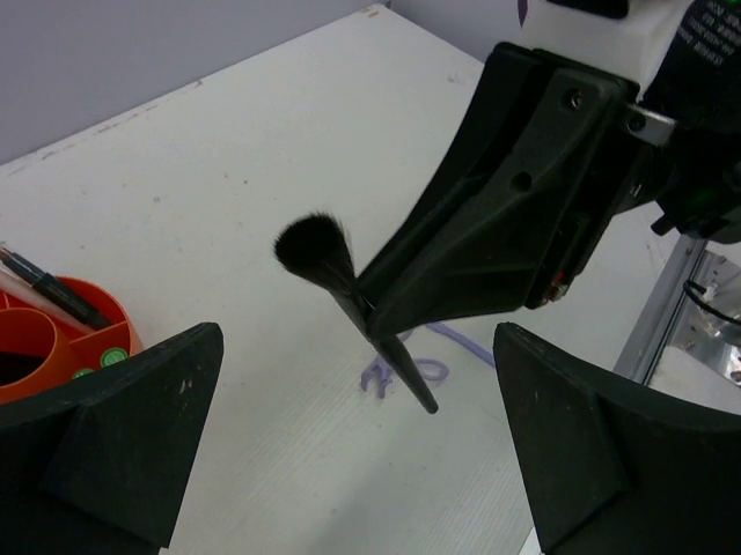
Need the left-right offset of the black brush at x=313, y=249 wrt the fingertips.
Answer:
1.2 centimeters left
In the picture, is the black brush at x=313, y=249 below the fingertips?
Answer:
no
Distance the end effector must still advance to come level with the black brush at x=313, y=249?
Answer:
1.2 centimeters
